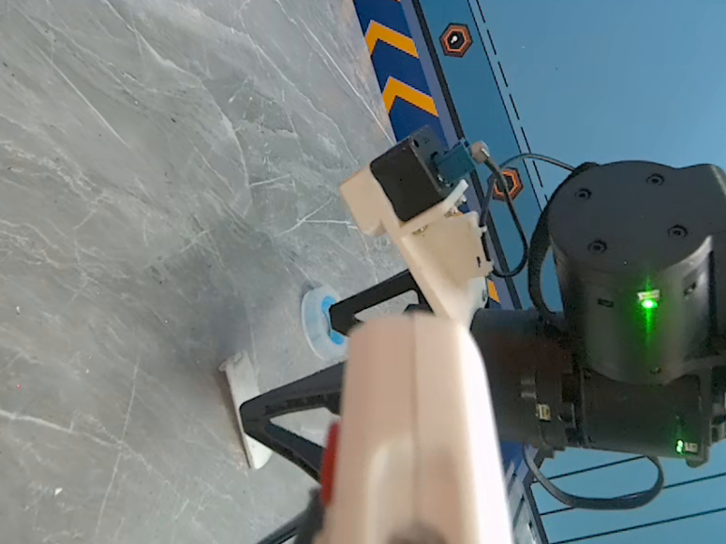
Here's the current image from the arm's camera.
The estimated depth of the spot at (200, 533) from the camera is 34.1cm.
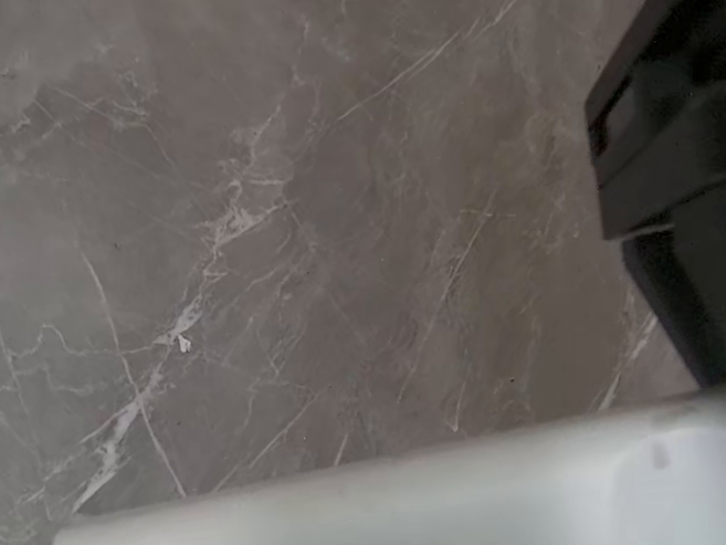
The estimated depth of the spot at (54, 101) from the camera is 33.8cm.
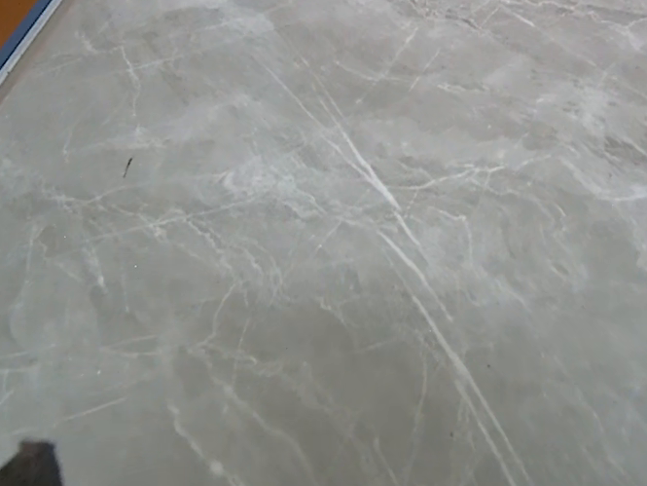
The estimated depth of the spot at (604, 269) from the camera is 20.2cm.
